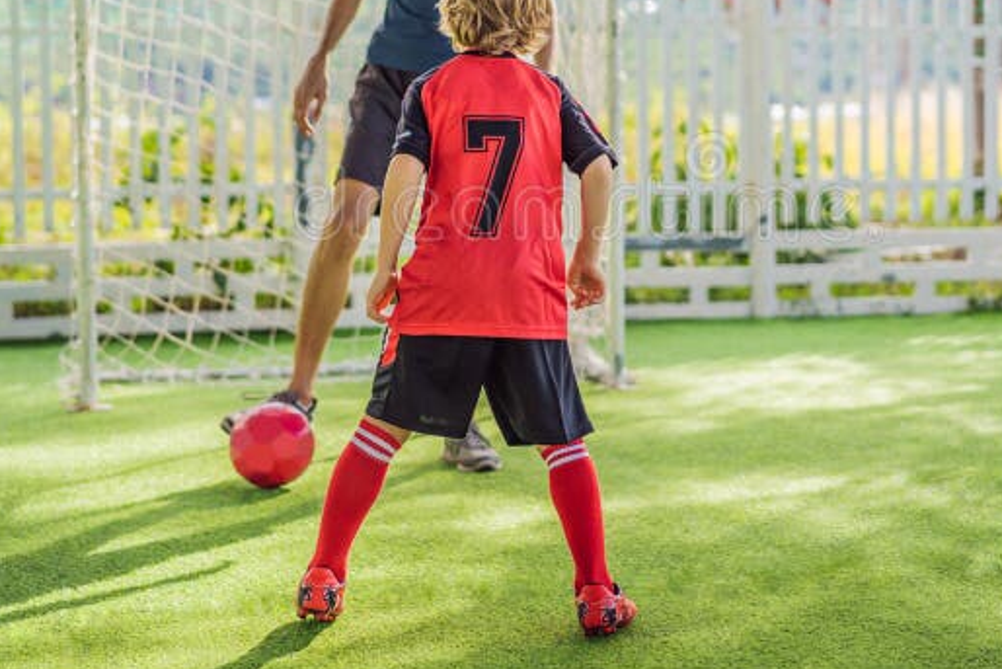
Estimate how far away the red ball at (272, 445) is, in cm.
347.5
